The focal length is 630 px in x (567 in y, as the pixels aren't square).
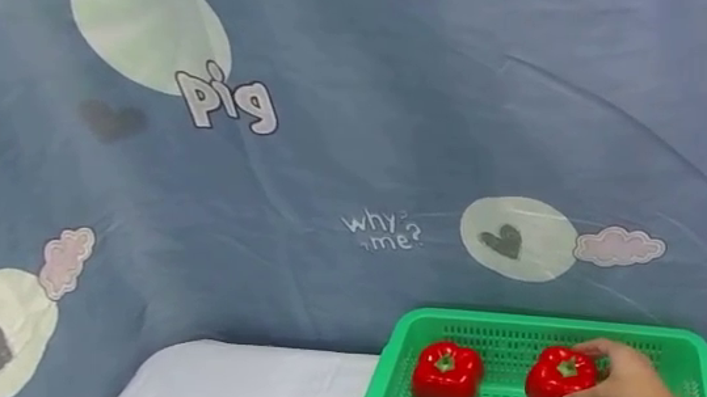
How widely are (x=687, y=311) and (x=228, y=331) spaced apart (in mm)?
581

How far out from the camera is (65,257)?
28.15 inches

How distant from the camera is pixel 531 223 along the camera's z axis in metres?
0.62

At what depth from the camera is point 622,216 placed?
22.82 inches

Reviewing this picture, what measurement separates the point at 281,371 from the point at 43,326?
0.24 metres

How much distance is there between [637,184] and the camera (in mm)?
556

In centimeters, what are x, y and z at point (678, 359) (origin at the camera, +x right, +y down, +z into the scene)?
(33.8, 18.9, 60.2)

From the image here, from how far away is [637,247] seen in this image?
1.955ft

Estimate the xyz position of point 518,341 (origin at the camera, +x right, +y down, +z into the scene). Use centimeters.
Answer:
(17.8, 17.6, 67.7)

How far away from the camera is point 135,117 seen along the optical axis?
2.336 ft

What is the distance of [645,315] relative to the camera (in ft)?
2.12

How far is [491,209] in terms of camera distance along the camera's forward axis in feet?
2.06

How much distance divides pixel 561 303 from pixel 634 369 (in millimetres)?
171

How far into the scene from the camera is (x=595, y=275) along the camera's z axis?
2.096 ft

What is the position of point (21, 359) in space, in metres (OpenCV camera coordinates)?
(-0.288, 0.166, 0.672)
